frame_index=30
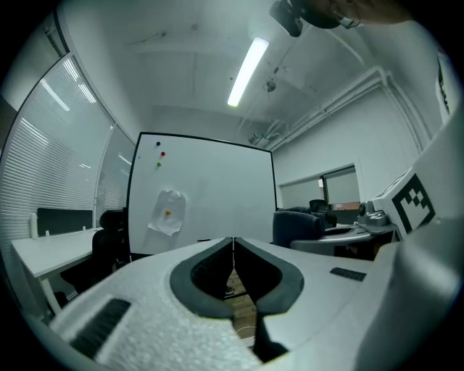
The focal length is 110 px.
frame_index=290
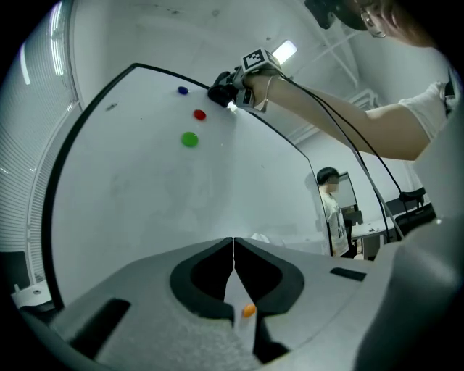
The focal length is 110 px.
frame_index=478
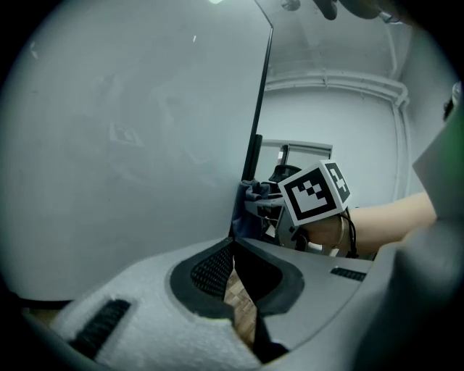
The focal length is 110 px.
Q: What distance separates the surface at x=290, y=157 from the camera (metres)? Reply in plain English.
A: I'd estimate 1.82 meters.
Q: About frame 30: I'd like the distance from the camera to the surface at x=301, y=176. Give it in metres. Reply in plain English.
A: The surface at x=301, y=176 sits about 2.48 meters away.
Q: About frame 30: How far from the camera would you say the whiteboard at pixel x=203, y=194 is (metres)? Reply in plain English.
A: About 0.76 meters.
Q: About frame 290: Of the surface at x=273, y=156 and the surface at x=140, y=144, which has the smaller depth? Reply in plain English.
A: Going with the surface at x=140, y=144.
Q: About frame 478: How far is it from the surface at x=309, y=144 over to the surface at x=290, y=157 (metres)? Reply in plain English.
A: 0.40 meters or so.
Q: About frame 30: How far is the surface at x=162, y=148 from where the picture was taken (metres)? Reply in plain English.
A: Roughly 0.71 meters from the viewpoint.
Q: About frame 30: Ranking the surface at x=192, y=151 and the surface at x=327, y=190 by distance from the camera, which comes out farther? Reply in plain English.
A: The surface at x=327, y=190, I'd say.
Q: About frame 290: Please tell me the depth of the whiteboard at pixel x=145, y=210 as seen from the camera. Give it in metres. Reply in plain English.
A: It's 0.11 meters away.
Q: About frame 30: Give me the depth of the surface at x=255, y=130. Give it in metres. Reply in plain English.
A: The surface at x=255, y=130 sits about 3.32 meters away.
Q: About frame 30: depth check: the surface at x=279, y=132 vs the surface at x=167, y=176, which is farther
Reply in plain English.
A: The farther one is the surface at x=279, y=132.
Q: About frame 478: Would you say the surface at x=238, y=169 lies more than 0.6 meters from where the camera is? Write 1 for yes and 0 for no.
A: 0
